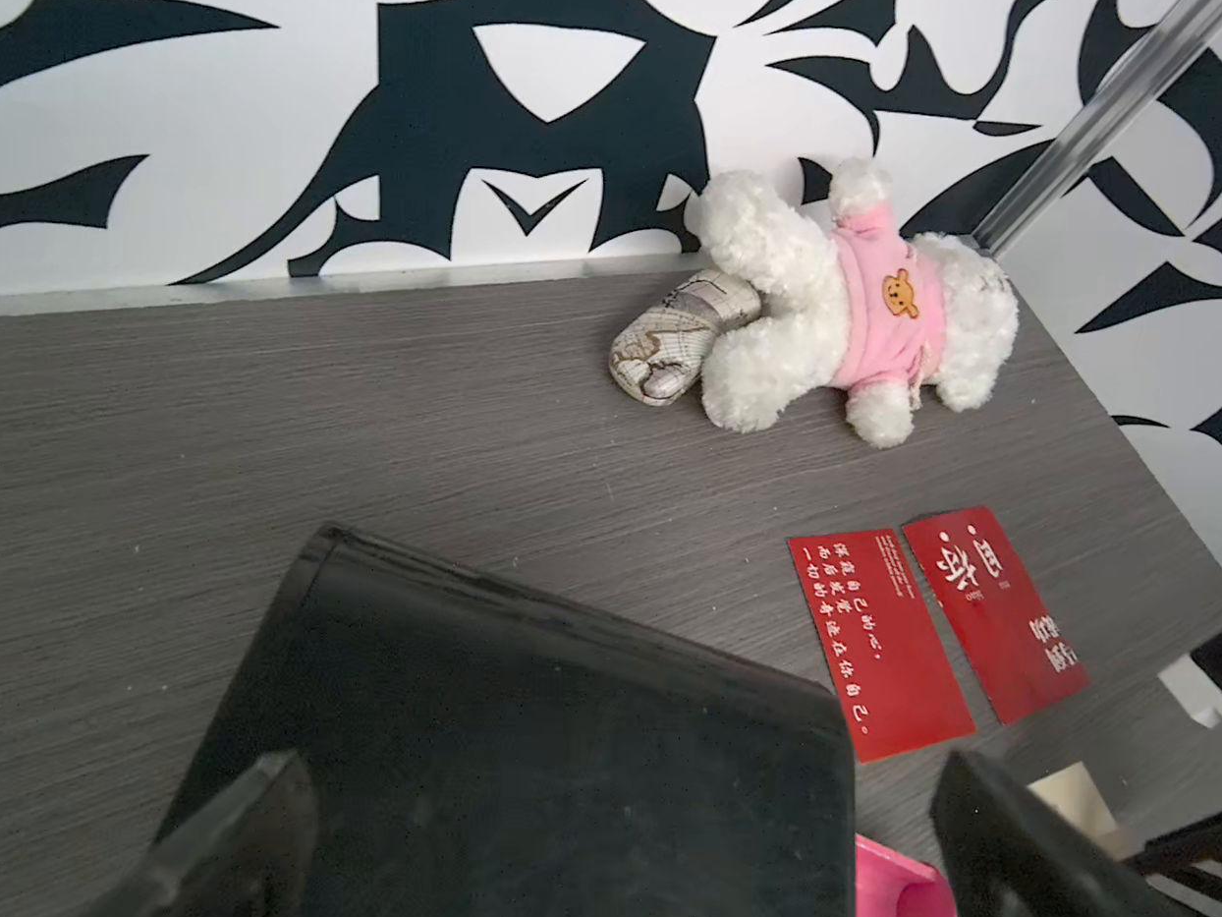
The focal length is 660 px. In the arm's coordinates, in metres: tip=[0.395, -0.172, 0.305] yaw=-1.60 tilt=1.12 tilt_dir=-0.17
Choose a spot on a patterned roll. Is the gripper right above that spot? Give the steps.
Patterned roll: pixel (676, 343)
Where the gripper would land: (503, 860)
Gap right in the image ≈ 0.123 m
Gap up in the image ≈ 0.331 m
Image right, in the arm's axes = (cos(yaw), sin(yaw)) = (cos(-1.60), sin(-1.60)) = (-0.029, -1.000)
Image up, in the arm's axes = (-sin(yaw), cos(yaw)) = (1.000, -0.029)
Move = gap right × image right + gap up × image up = 0.123 × (-0.029, -1.000) + 0.331 × (1.000, -0.029) = (0.327, -0.133) m
Goal = tip + move = (0.395, -0.172) + (0.327, -0.133) = (0.722, -0.305) m
Length of the move = √(0.327² + (-0.133)²) = 0.353 m
Lined up (within 0.02 m)? 0.353 ≥ 0.02, so no
